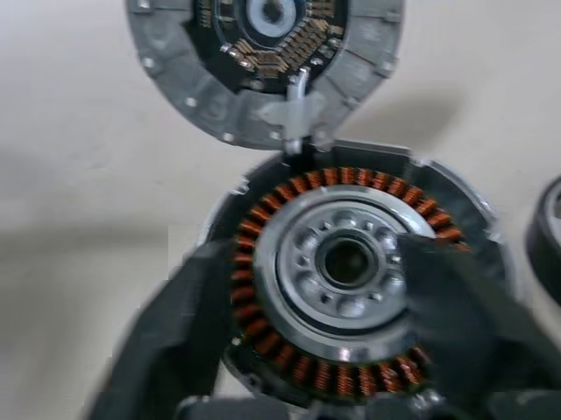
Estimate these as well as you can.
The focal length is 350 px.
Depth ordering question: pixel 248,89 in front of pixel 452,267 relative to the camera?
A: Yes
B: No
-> B
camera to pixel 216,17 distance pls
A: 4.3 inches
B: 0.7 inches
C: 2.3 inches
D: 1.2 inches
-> A
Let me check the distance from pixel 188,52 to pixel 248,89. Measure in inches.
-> 0.9 inches
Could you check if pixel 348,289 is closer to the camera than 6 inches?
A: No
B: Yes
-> B
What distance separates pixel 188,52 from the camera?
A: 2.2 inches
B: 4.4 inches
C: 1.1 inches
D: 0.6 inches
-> B
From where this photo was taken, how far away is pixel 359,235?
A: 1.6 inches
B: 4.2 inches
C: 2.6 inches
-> B
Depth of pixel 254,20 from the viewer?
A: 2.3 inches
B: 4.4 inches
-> B
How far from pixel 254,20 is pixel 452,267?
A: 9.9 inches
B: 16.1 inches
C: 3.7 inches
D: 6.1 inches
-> C
